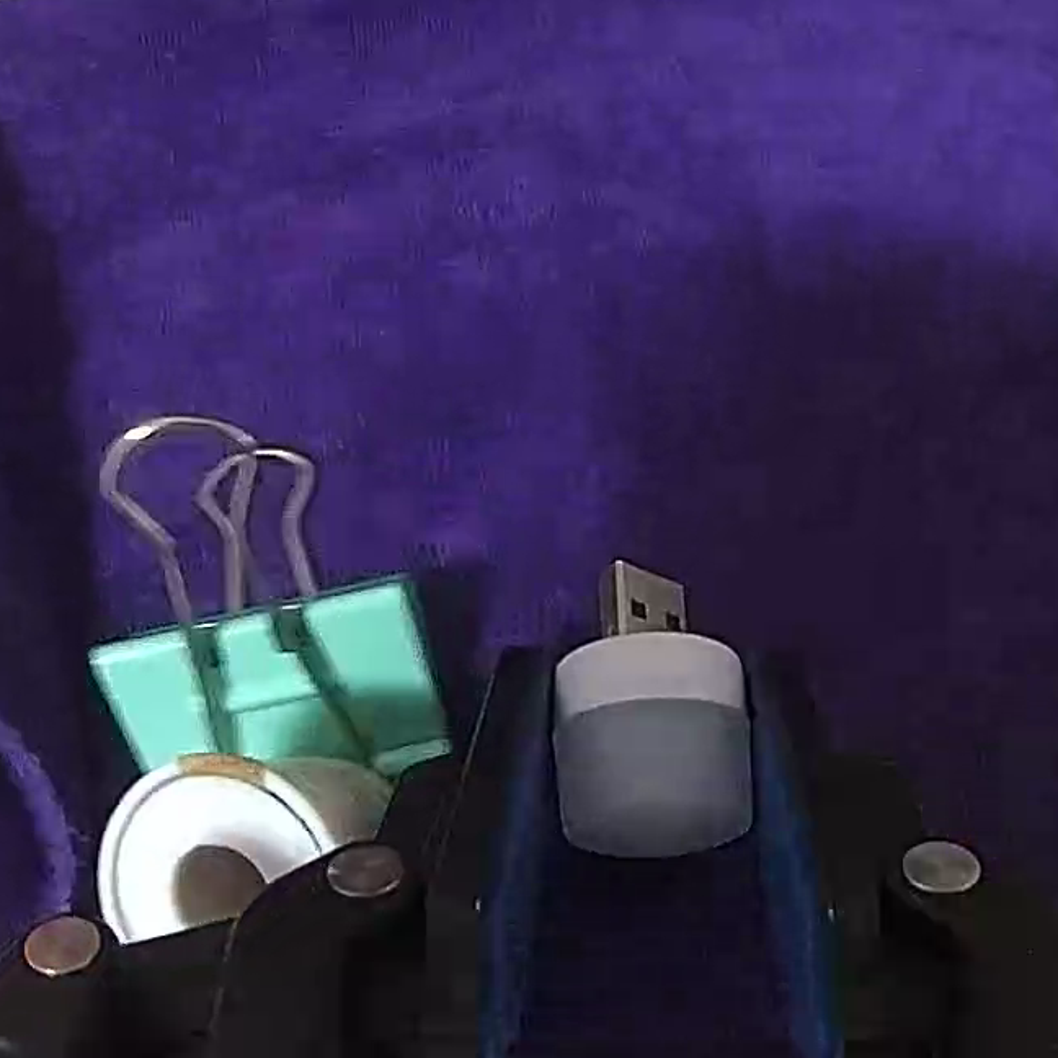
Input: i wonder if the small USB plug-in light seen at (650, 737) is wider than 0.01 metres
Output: Yes
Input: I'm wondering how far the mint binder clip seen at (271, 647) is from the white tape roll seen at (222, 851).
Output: ~0.029 metres
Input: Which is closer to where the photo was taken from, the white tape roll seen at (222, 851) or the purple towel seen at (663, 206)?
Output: The white tape roll
